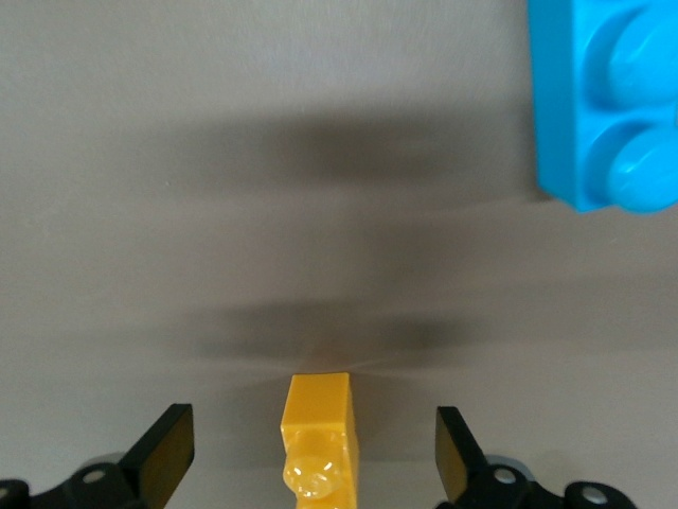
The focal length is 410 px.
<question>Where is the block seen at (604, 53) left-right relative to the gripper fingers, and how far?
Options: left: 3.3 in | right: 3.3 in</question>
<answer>right: 3.3 in</answer>
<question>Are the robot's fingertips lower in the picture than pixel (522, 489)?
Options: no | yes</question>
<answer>no</answer>
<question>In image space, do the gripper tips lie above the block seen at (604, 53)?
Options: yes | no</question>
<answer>no</answer>
